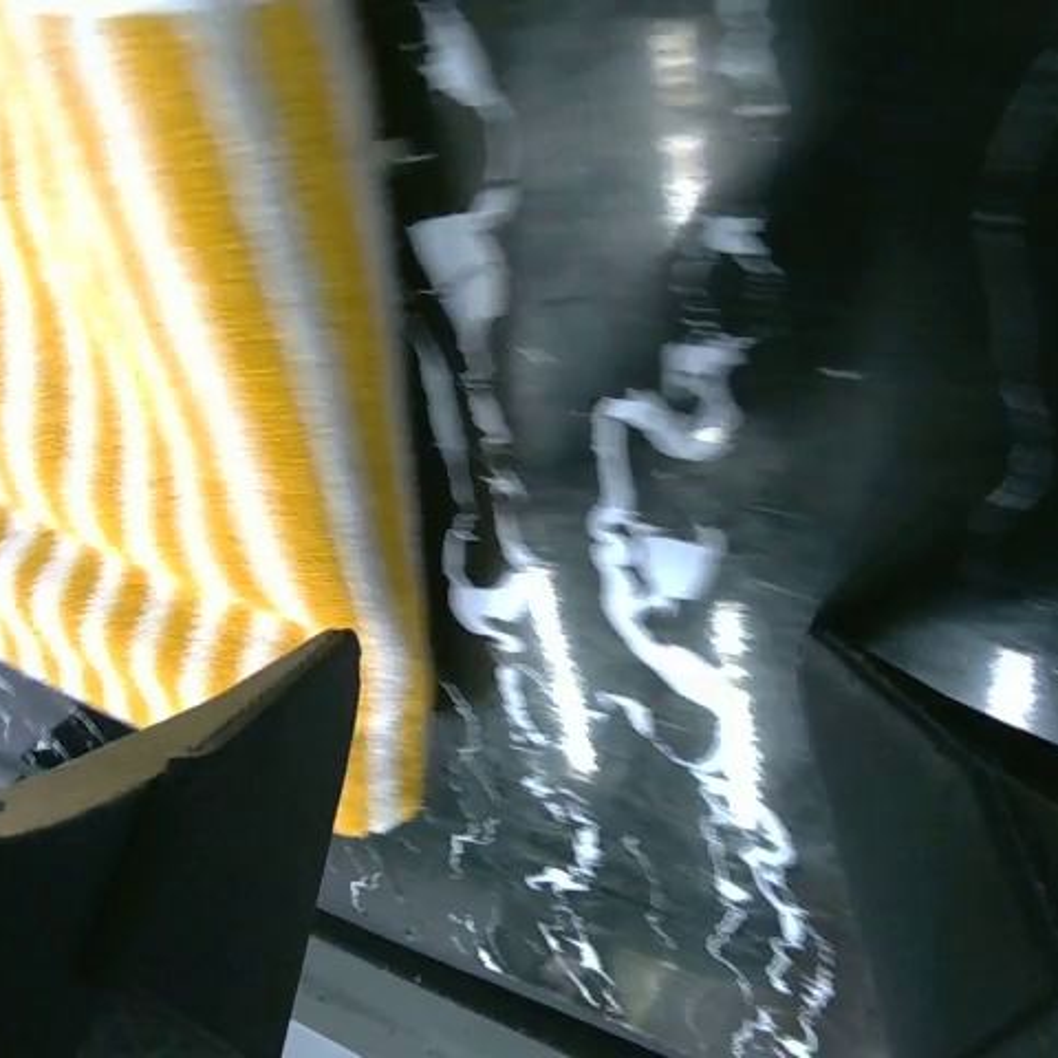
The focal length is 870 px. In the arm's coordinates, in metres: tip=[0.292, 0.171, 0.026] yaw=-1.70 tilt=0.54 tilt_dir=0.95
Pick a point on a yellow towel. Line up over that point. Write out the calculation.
Yellow towel: at (142, 424)
Going straight down, the gripper lands at: (626, 587)
Gap right in the picture: about -0.078 m
Gap up in the picture: about 0.032 m
Picture right, in the arm's axes = (cos(yaw), sin(yaw)) = (cos(-1.70), sin(-1.70)) = (-0.129, -0.992)
Picture up, in the arm's axes = (-sin(yaw), cos(yaw)) = (0.992, -0.129)
Move = gap right * picture right + gap up * picture up = -0.078 * (-0.129, -0.992) + 0.032 * (0.992, -0.129) = (0.042, 0.073) m
Target = tip + move = (0.292, 0.171) + (0.042, 0.073) = (0.334, 0.244) m
Length of the move = sqrt(0.042^2 + 0.073^2) = 0.084 m
Lined up before the move (within 0.02 m)? 0.084 >= 0.02, so no
